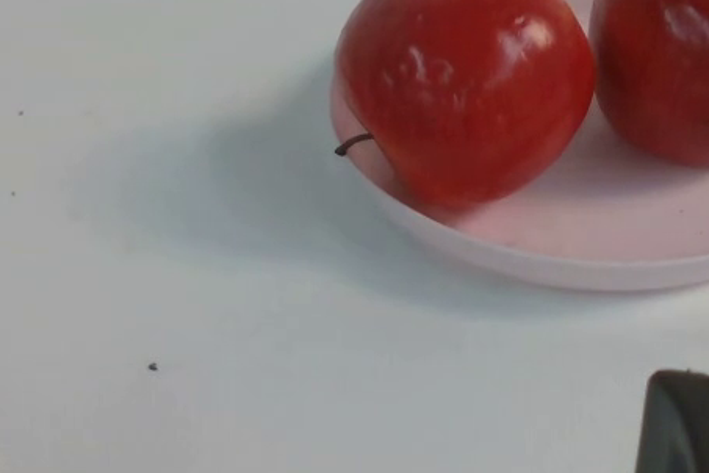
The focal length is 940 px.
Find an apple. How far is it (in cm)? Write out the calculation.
Position in the image: (465, 74)
Opposite edges: (371, 137), (565, 5)
Apparent size = √((565 - 371)² + (137 - 5)²) = 235 px
Physical size ≈ 6.9 cm
Distance = focal length × physical size / apparent size = 940 × 6.9 / 235 = 27.6 cm
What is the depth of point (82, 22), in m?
0.45
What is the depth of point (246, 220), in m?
0.33
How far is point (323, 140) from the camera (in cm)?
36.5
